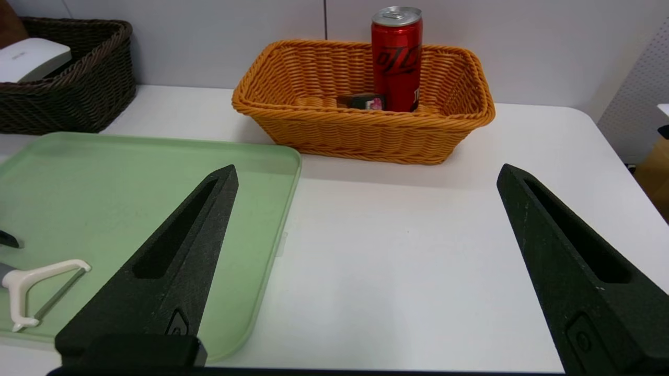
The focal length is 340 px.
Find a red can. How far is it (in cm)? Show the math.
Pixel: (398, 20)
Edge pixels: (373, 59), (420, 59)
Size in pixels = 420 - 373 = 47 px
True size ≈ 5.2 cm
Distance = focal length * true size / size in pixels = 340 * 5.2 / 47 = 37.6 cm
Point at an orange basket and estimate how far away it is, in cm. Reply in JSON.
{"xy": [305, 72], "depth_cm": 51.6}
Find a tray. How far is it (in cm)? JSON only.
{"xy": [94, 187], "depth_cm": 40.6}
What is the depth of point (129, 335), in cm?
6.0
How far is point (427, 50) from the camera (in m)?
0.481
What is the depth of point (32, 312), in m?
0.292
